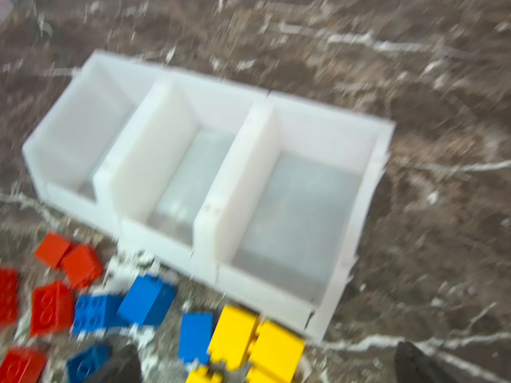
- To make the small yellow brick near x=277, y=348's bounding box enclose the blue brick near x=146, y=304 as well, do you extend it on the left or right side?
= left
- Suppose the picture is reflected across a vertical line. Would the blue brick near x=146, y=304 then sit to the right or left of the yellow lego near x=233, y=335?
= right
